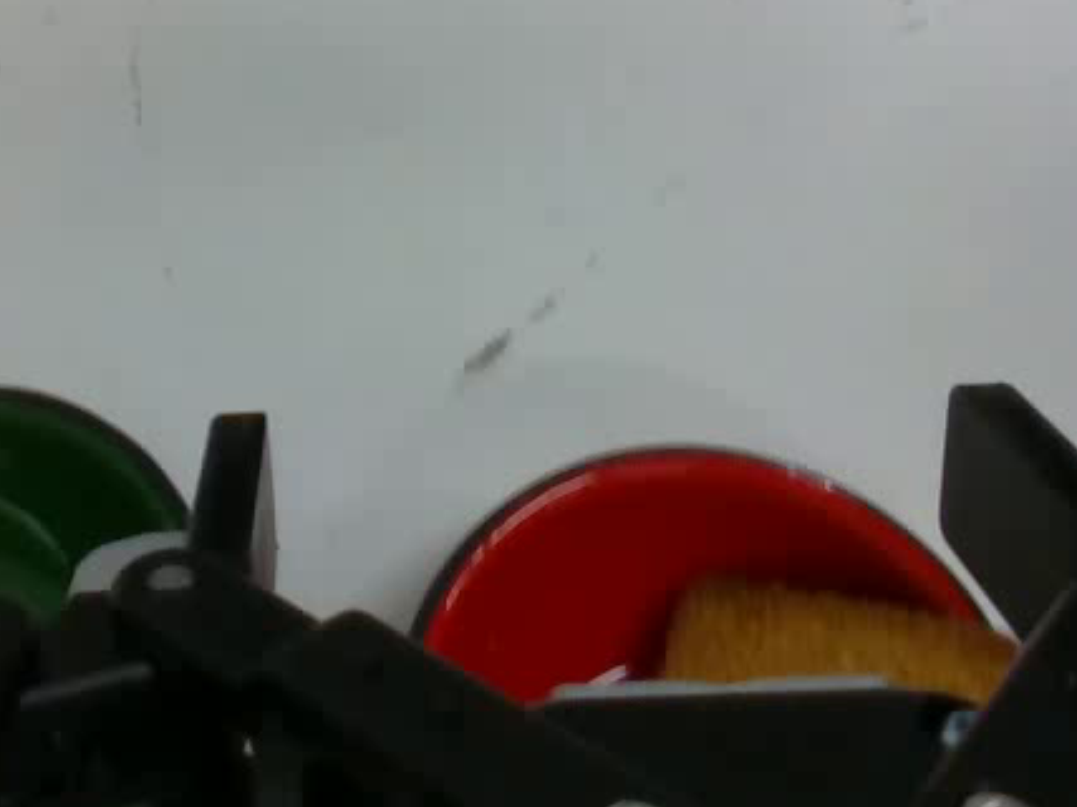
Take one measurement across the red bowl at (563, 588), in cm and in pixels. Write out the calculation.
Real size ≈ 12.6 cm
Opposite edges: (425, 605), (891, 519)
Size in the image = √((891 − 425)² + (605 − 519)²) = 474 px
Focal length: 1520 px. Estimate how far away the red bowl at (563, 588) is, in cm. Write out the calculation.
Depth = focal length × real size ÷ size in the image = 1520 × 12.6 ÷ 474 = 40.4 cm
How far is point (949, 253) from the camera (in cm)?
51.6
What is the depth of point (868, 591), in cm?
41.5
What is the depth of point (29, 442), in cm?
46.2
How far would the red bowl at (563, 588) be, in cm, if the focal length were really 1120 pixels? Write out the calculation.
Depth = focal length × real size ÷ size in the image = 1120 × 12.6 ÷ 474 = 29.8 cm
